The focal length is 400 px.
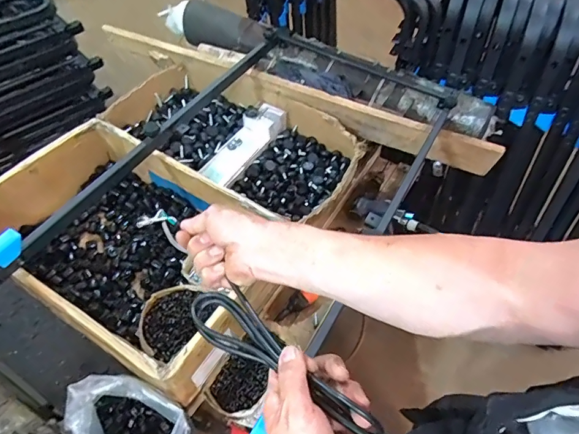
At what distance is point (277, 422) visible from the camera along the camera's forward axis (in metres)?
0.350

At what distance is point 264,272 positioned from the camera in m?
0.433

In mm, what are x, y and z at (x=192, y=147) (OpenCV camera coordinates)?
(-250, -179, 1038)

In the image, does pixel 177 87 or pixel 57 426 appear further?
pixel 177 87

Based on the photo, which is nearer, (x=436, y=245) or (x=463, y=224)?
(x=436, y=245)

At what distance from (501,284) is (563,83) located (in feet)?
2.703

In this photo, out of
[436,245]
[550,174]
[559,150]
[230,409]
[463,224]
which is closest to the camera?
[436,245]

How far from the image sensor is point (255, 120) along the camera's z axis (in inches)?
40.49

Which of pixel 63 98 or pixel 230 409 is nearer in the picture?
pixel 230 409

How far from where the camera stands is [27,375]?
2.433 ft

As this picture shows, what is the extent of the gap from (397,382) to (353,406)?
109.9cm

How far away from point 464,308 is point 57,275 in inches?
30.98

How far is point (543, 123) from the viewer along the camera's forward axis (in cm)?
101.3

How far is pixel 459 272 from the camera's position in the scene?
0.367 m

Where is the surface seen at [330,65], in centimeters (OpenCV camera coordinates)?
(10.7, -39.8, 105.5)

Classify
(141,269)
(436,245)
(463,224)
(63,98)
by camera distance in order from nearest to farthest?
(436,245) < (141,269) < (63,98) < (463,224)

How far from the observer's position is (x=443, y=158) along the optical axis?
3.325ft

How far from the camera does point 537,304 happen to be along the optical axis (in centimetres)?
32.9

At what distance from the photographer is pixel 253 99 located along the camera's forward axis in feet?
3.586

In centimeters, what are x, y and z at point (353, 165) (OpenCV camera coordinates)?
(14.5, -11.7, 91.6)

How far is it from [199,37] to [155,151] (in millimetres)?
590

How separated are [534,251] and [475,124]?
28.26 inches

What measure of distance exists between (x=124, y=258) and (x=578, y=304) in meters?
0.807
